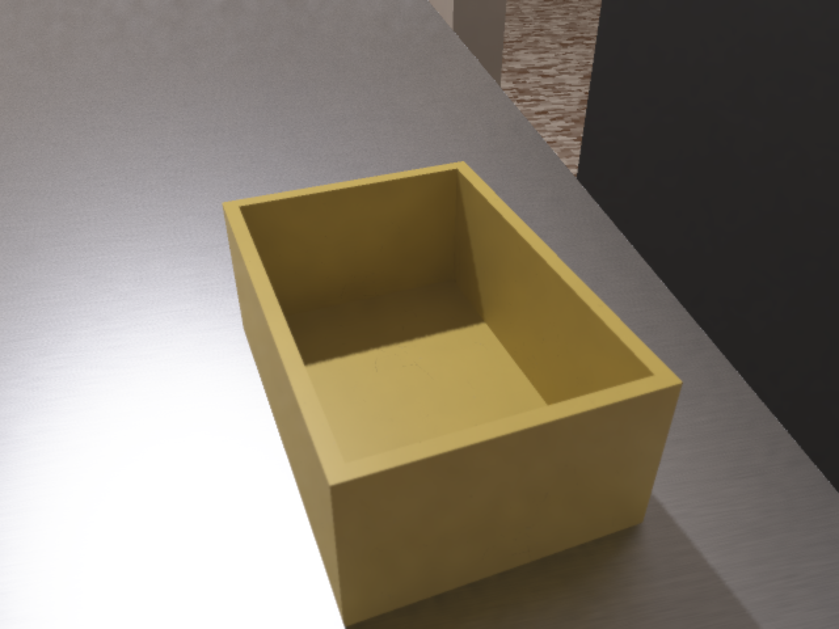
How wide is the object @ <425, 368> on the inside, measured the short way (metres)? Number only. 0.126
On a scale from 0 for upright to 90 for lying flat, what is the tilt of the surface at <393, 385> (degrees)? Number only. 90
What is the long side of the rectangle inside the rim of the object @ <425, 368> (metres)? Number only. 0.192
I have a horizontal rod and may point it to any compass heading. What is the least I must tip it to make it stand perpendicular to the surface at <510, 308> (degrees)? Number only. 0
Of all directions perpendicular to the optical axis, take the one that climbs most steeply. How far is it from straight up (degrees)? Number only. 37
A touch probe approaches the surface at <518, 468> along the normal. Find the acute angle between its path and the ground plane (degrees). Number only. 0
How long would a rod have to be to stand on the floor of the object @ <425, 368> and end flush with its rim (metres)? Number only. 0.078
